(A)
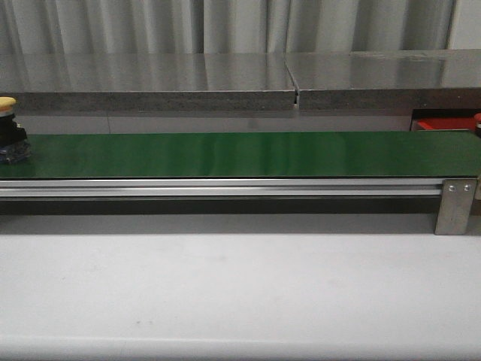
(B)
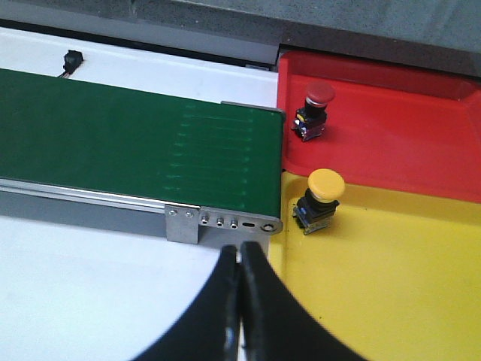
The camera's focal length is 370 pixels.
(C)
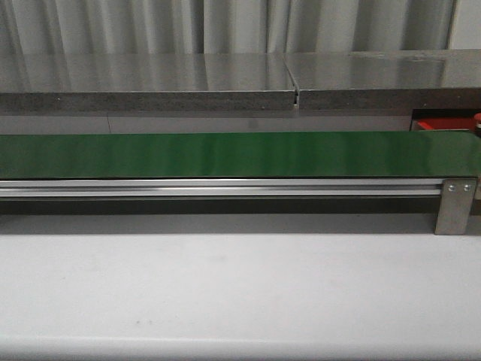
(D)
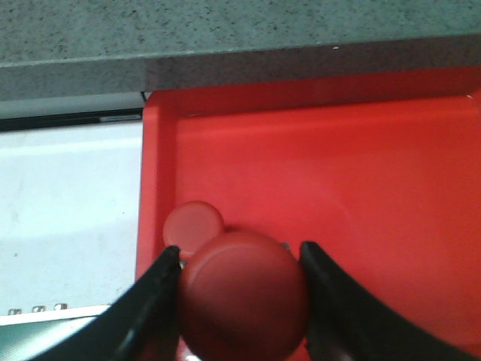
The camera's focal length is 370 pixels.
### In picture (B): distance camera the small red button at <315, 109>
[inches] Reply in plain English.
The distance between the camera and the small red button at <315, 109> comes out to 18.6 in.

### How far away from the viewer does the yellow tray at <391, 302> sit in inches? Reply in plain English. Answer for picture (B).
In camera coordinates, the yellow tray at <391, 302> has a depth of 15.0 in.

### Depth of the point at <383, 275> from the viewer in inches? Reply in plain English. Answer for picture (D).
The depth of the point at <383, 275> is 11.2 in.

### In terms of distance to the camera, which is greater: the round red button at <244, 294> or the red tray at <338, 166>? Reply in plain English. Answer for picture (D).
Of the round red button at <244, 294> and the red tray at <338, 166>, the one farther from the camera is the red tray.

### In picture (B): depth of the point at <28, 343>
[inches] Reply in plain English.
The point at <28, 343> is at a depth of 12.7 in.

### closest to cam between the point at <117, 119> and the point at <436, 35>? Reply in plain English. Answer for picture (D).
The nearer to the camera, of the point at <117, 119> and the point at <436, 35>, is the point at <436, 35>.

